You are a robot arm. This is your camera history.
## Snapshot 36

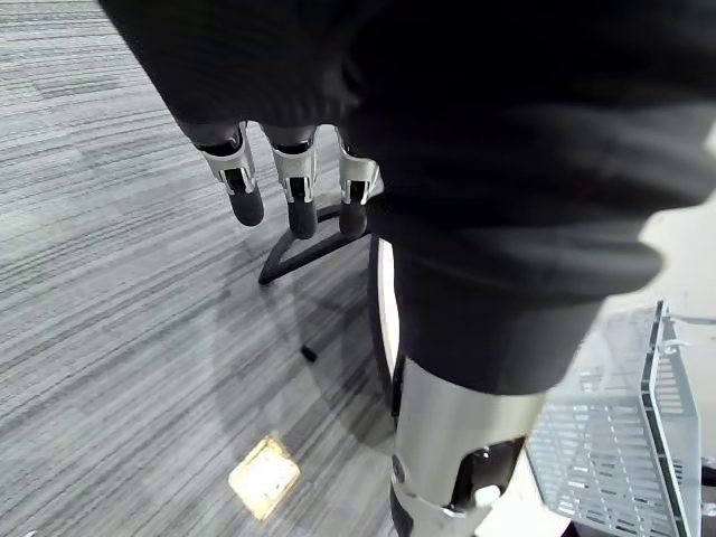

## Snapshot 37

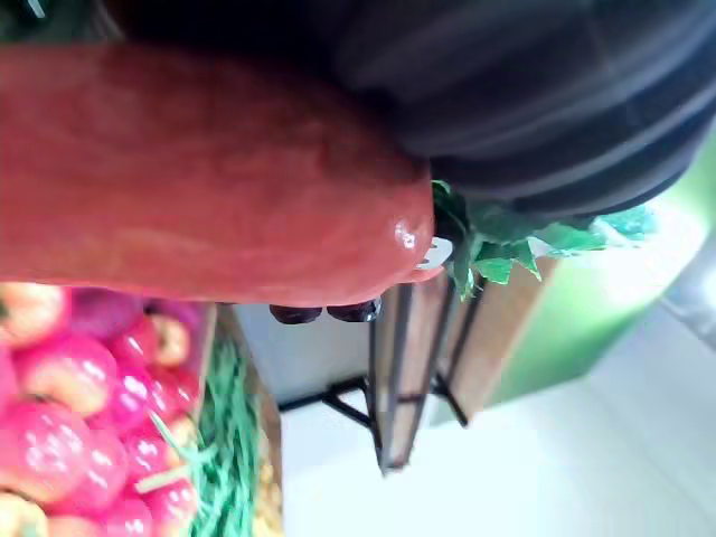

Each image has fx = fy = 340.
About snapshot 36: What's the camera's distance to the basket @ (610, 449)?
20.2 inches

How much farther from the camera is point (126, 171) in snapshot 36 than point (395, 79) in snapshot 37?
20.5 inches

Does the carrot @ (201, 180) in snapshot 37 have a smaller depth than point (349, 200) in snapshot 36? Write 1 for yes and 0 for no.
1

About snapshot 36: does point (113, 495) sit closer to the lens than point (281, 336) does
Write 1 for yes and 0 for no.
1

